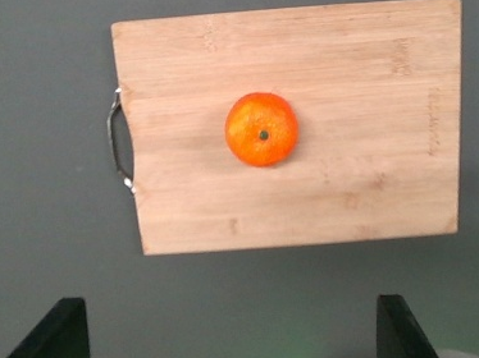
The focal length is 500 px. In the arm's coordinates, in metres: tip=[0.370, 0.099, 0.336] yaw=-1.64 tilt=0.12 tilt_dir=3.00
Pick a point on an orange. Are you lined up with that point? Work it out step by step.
Orange: pixel (259, 125)
Going straight down, the gripper lands at: (255, 147)
Gap right in the image ≈ 0.004 m
Gap up in the image ≈ 0.019 m
Image right, in the arm's axes = (cos(yaw), sin(yaw)) = (cos(-1.64), sin(-1.64)) = (-0.069, -0.998)
Image up, in the arm's axes = (-sin(yaw), cos(yaw)) = (0.998, -0.069)
Move = gap right · image right + gap up · image up = 0.004 · (-0.069, -0.998) + 0.019 · (0.998, -0.069) = (0.019, -0.005) m
New position = tip + move = (0.370, 0.099) + (0.019, -0.005) = (0.389, 0.094) m
Length of the move = √(0.019² + (-0.005)²) = 0.01965 m
Lined up (within 0.02 m)? 0.01965 < 0.02, so yes
